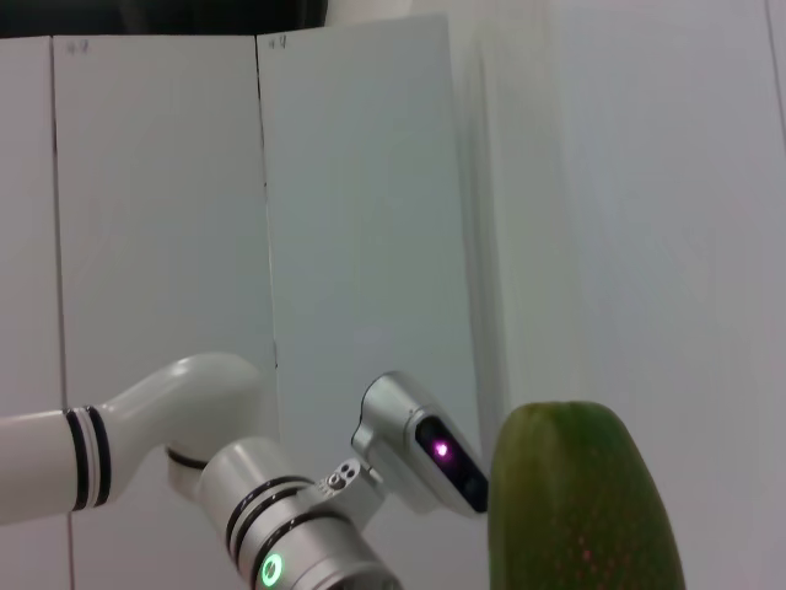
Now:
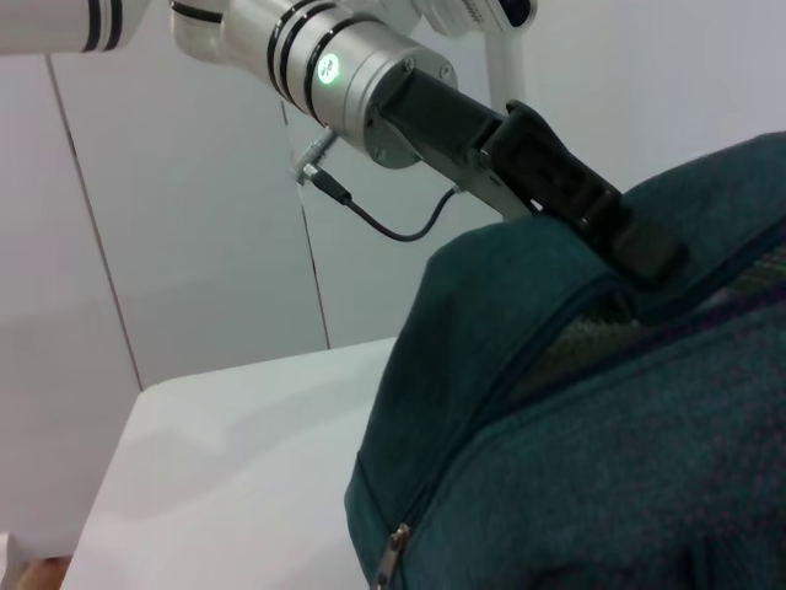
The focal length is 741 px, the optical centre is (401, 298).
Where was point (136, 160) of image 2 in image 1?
[119, 520]
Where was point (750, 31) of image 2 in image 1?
[715, 497]
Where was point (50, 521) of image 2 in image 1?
out of view
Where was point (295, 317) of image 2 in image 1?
out of view
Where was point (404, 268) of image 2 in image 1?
out of view
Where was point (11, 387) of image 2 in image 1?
out of view
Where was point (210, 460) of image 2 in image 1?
out of view
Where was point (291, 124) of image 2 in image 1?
hidden
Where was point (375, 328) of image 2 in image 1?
out of view
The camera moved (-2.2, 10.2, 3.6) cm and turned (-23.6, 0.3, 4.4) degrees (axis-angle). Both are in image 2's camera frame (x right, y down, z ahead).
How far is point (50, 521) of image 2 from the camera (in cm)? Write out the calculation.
Same point in image 1: out of view, so can't triangulate
Depth by eye ~ 146.2 cm
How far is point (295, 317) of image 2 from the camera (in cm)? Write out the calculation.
Same point in image 1: out of view, so can't triangulate
Depth by eye ~ 134.9 cm
